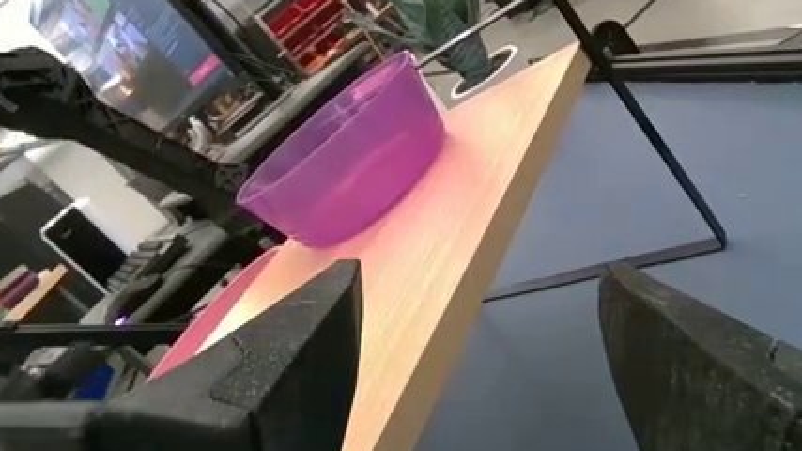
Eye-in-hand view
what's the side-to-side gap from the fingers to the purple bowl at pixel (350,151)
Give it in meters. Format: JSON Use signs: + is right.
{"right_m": -0.044}
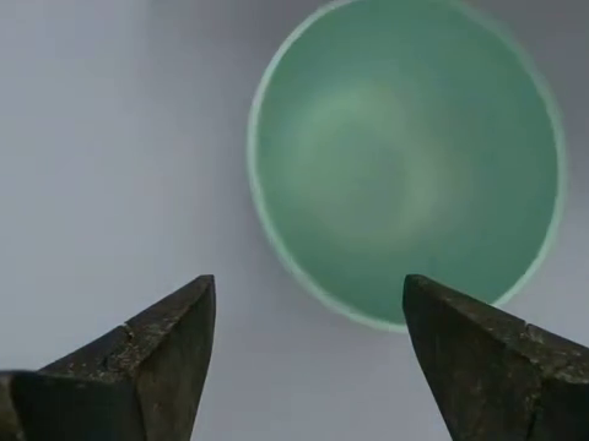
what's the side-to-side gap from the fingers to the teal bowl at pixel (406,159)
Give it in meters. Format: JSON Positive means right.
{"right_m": 0.075}
